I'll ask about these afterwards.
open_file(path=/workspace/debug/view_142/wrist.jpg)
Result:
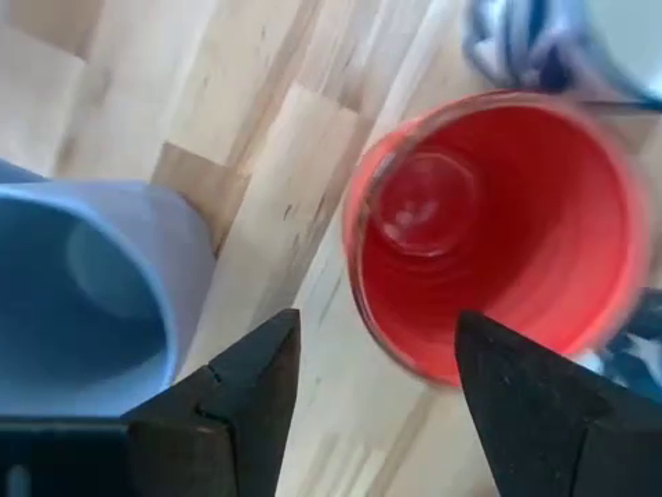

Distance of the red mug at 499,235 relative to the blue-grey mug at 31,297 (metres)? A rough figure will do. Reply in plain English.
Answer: A straight line from the blue-grey mug at 31,297 to the red mug at 499,235 would be 0.20 metres long.
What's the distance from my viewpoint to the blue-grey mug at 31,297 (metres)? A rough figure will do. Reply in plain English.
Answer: The photo places the blue-grey mug at 31,297 at a depth of 0.19 metres.
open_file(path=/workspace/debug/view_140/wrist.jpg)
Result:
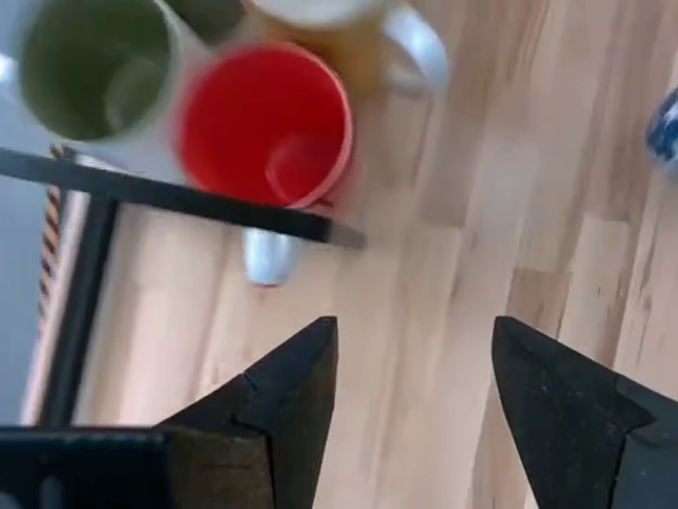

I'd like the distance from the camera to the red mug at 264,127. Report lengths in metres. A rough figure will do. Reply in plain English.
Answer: From the lens, the red mug at 264,127 is about 0.27 metres away.
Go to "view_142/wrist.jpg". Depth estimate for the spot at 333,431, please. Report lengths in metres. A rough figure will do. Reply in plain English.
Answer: The distance between the lens and the spot at 333,431 is 0.25 metres.
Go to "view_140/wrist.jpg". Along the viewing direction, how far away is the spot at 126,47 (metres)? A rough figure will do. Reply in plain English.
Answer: Relative to the camera, the spot at 126,47 sits at a depth of 0.29 metres.
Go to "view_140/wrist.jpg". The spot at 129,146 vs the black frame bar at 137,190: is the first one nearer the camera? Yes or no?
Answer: No.
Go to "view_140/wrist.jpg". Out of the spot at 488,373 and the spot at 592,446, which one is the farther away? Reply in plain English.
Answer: Between the spot at 488,373 and the spot at 592,446, the greater distance from the camera belongs to the spot at 488,373.
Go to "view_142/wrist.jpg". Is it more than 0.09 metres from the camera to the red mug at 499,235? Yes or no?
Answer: Yes.
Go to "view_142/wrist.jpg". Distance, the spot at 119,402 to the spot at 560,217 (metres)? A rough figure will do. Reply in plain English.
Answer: The actual distance between the spot at 119,402 and the spot at 560,217 is close to 0.16 metres.
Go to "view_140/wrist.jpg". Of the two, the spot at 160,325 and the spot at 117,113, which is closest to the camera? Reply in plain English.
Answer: Of the spot at 160,325 and the spot at 117,113, the shallower in depth is the spot at 117,113.
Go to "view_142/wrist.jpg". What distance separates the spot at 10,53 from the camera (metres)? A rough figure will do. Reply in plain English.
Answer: The range from the camera to the spot at 10,53 is 0.20 metres.
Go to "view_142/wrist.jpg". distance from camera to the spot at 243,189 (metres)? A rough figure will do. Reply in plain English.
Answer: The distance between the lens and the spot at 243,189 is 0.22 metres.
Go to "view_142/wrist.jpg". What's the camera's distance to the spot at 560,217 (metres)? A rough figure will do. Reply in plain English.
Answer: The range from the camera to the spot at 560,217 is 0.15 metres.
